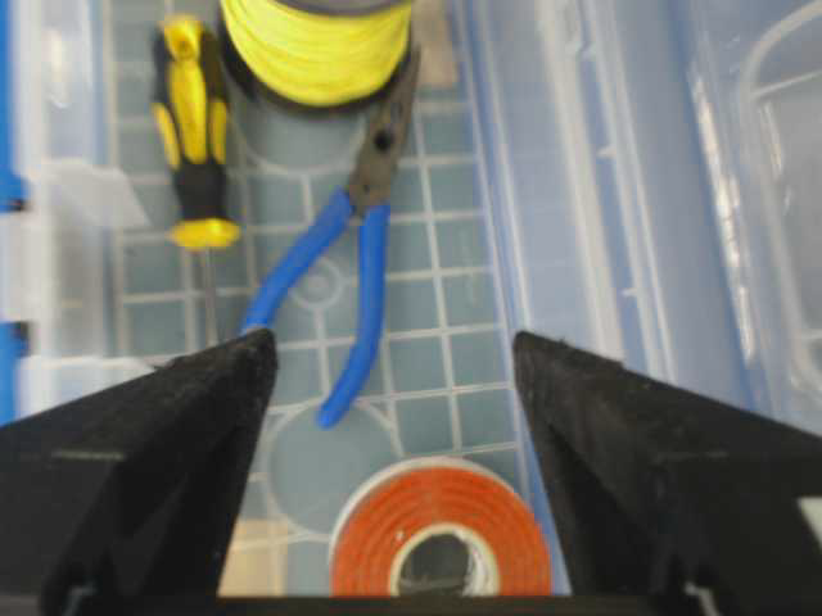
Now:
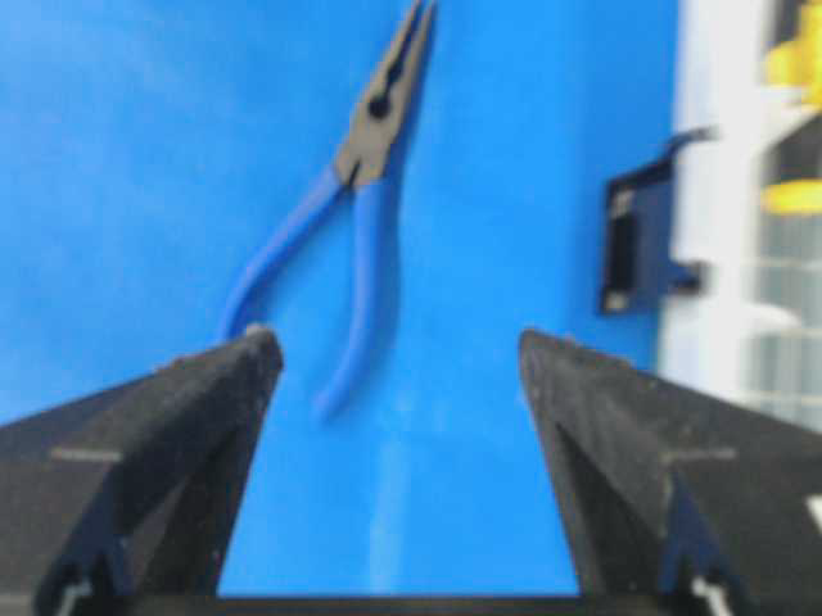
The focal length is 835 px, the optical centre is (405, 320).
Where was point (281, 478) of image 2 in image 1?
out of view
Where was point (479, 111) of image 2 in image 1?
out of view
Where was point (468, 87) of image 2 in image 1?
out of view
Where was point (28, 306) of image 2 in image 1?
out of view
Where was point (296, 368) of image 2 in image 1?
out of view
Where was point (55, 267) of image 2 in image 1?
out of view
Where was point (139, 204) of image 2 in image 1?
out of view
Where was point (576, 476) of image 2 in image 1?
on the gripper
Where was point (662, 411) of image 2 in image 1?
on the gripper
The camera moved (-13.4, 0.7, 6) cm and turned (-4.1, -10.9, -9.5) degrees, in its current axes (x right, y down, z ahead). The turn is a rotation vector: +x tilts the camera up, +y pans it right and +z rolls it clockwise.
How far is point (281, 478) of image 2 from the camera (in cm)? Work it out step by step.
In image 1: out of view, so can't triangulate
Depth ≈ 29.4 cm
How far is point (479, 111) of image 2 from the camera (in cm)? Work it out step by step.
In image 1: out of view, so can't triangulate
Depth ≈ 29.8 cm
